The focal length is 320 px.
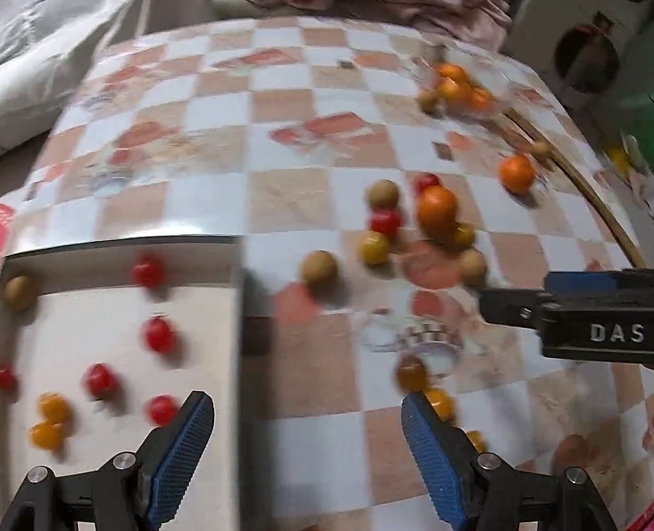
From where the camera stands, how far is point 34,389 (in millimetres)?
149

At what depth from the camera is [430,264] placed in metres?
0.234

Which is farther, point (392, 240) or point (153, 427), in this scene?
point (392, 240)

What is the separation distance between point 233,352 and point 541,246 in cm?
28.0

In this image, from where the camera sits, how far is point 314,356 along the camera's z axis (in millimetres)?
194

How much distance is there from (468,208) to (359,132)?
12.2cm

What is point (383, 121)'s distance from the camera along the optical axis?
0.306m

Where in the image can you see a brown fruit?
(17, 287)

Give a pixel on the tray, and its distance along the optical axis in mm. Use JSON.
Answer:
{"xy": [119, 434], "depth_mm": 148}

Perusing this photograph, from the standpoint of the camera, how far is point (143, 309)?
191 mm

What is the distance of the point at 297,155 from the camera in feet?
0.882

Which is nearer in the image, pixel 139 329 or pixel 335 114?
pixel 139 329

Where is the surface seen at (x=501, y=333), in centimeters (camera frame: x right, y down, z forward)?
(13.2, 4.7, 21.6)

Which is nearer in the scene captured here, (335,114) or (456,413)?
(456,413)

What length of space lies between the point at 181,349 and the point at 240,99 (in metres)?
0.258

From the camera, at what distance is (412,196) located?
0.262m

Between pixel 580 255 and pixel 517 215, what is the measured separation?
0.299 feet

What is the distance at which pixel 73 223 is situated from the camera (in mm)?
219

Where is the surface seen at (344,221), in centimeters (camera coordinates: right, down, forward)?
(1.3, -3.3, 24.2)
